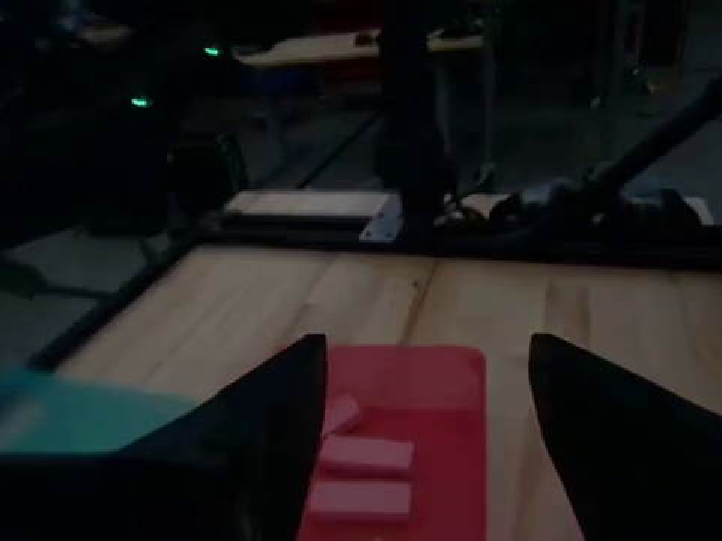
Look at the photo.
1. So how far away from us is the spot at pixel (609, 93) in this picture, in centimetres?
approx. 277.0 cm
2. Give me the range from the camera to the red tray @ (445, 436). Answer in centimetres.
approx. 40.5 cm
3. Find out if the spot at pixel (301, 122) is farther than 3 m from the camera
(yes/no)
yes
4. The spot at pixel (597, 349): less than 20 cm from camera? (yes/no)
no
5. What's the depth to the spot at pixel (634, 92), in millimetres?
approx. 3315 mm
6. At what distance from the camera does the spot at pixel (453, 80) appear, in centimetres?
approx. 281.4 cm
